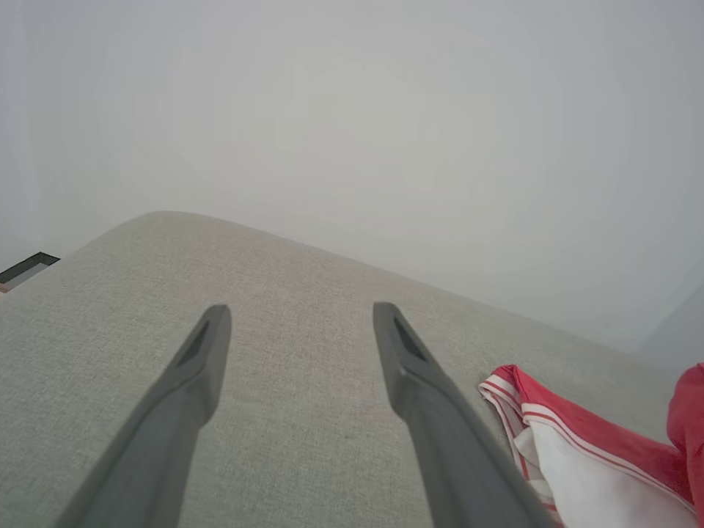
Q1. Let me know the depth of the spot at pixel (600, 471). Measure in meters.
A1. 0.272m

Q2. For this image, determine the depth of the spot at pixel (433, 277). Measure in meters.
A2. 0.769m

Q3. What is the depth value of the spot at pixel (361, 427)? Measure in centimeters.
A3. 26.9cm

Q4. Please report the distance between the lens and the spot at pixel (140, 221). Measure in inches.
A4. 18.1in

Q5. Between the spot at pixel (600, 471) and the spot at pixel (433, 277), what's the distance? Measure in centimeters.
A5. 51.3cm

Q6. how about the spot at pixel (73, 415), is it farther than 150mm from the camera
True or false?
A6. True

